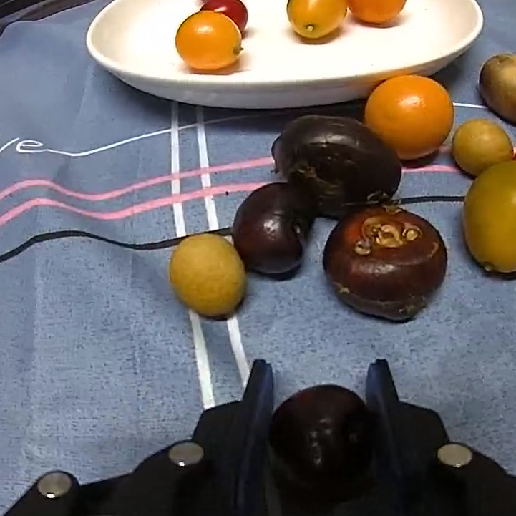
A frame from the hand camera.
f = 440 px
I'm trying to figure out which is smaller in real life, the dark fruit located at x=383, y=259 or the yellow-green fruit located at x=208, y=275. Which is it? The yellow-green fruit
Taking the yellow-green fruit located at x=208, y=275 as the fixed target, in which direction, right or left, must the dark fruit located at x=383, y=259 travel within the frame? Left
In the picture, would the yellow-green fruit located at x=208, y=275 be moved right or left to get to the white plate located at x=355, y=55? Right
